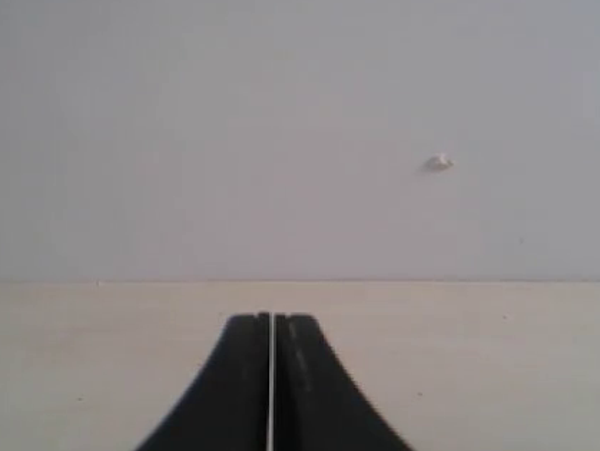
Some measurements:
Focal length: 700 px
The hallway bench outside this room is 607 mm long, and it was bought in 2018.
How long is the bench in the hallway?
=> The hallway bench is 607 mm long.
What depth does the camera see the spot at pixel (383,3) at, in m? A rough figure will do. Leave out the unit.
=> 0.61
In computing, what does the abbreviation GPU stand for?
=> Graphics processing unit
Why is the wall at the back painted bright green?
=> It isn't green; it's pale grey.
Order the point @ (438,165) and the spot at pixel (410,404) by distance to the camera: which is closest?
=> spot at pixel (410,404)
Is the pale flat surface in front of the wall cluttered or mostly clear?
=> It is mostly clear, with only a few tiny specks on it.
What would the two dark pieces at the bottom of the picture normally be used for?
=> Gripping and holding objects
